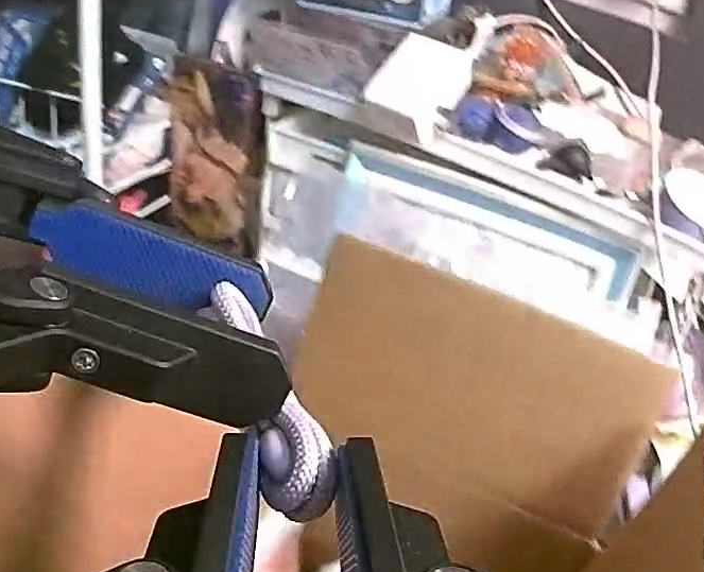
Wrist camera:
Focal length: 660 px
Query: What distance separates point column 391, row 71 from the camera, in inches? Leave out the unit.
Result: 14.8
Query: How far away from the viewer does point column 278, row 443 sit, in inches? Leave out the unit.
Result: 4.8
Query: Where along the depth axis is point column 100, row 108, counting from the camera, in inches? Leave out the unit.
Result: 15.4
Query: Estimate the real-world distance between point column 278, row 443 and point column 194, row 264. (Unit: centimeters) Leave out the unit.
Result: 5.2
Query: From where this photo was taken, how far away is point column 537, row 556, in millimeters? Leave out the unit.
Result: 221
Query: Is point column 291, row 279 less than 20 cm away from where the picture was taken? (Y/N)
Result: N.
